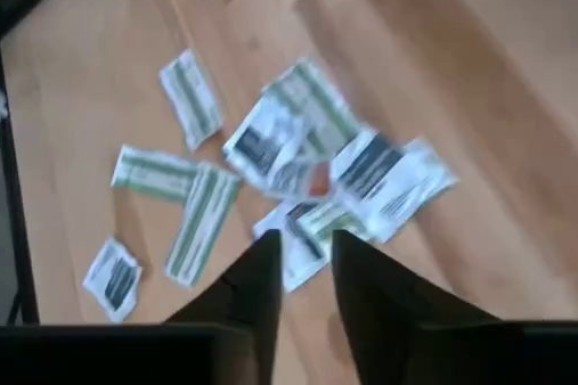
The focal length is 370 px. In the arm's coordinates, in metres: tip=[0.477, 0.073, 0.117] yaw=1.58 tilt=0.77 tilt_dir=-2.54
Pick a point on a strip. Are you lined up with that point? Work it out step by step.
Strip: pixel (214, 189)
Where the gripper would land if lowered vertically: (392, 258)
Error right in the picture ~ -0.117 m
Error up in the picture ~ 0.051 m
Picture right, in the arm's axes = (cos(yaw), sin(yaw)) = (cos(1.58), sin(1.58)) = (-0.009, 1.000)
Picture up, in the arm's axes = (-sin(yaw), cos(yaw)) = (-1.000, -0.009)
Move = error right * picture right + error up * picture up = -0.117 * (-0.009, 1.000) + 0.051 * (-1.000, -0.009) = (-0.050, -0.117) m
Target = tip + move = (0.477, 0.073) + (-0.050, -0.117) = (0.427, -0.044) m
Length of the move = sqrt((-0.050)**2 + (-0.117)**2) = 0.127 m
Lined up (within 0.02 m)? 0.127 >= 0.02, so no
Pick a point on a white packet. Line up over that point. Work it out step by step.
White packet: pixel (111, 281)
Where the gripper would land if lowered vertically: (392, 258)
Error right in the picture ~ -0.213 m
Error up in the picture ~ -0.013 m
Picture right, in the arm's axes = (cos(yaw), sin(yaw)) = (cos(1.58), sin(1.58)) = (-0.009, 1.000)
Picture up, in the arm's axes = (-sin(yaw), cos(yaw)) = (-1.000, -0.009)
Move = error right * picture right + error up * picture up = -0.213 * (-0.009, 1.000) + (-0.013) * (-1.000, -0.009) = (0.015, -0.213) m
Target = tip + move = (0.477, 0.073) + (0.015, -0.213) = (0.492, -0.140) m
Length of the move = sqrt(0.015**2 + (-0.213)**2) = 0.214 m
Lined up before the move (within 0.02 m)? 0.214 >= 0.02, so no
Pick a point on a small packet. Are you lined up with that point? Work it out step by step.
Small packet: pixel (156, 173)
Where the gripper would land if lowered vertically: (392, 258)
Error right in the picture ~ -0.172 m
Error up in the picture ~ 0.070 m
Picture right, in the arm's axes = (cos(yaw), sin(yaw)) = (cos(1.58), sin(1.58)) = (-0.009, 1.000)
Picture up, in the arm's axes = (-sin(yaw), cos(yaw)) = (-1.000, -0.009)
Move = error right * picture right + error up * picture up = -0.172 * (-0.009, 1.000) + 0.070 * (-1.000, -0.009) = (-0.068, -0.173) m
Target = tip + move = (0.477, 0.073) + (-0.068, -0.173) = (0.409, -0.100) m
Length of the move = sqrt((-0.068)**2 + (-0.173)**2) = 0.186 m
Lined up (within 0.02 m)? 0.186 >= 0.02, so no
